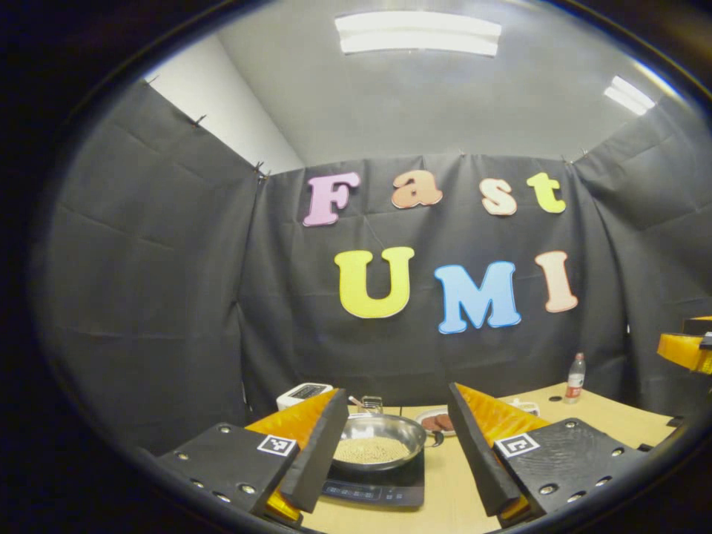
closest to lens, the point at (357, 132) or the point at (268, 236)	point at (268, 236)
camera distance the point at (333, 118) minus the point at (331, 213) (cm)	82
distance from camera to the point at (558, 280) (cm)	81
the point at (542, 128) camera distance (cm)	148
